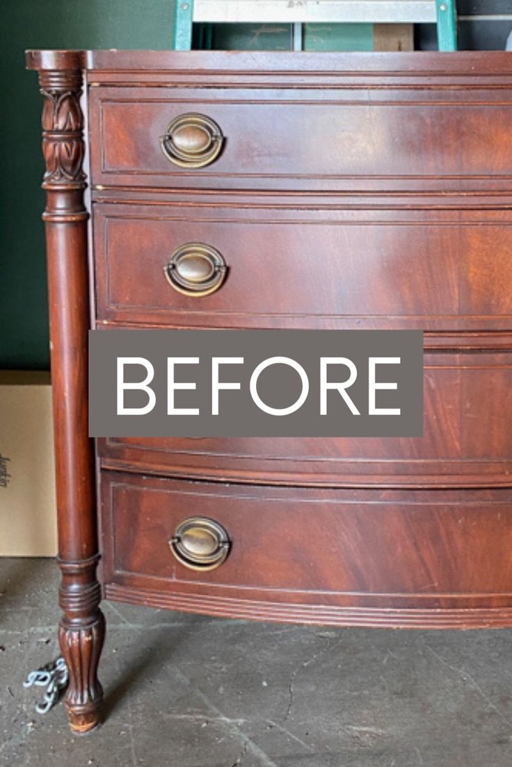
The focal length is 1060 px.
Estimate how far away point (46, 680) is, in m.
2.00
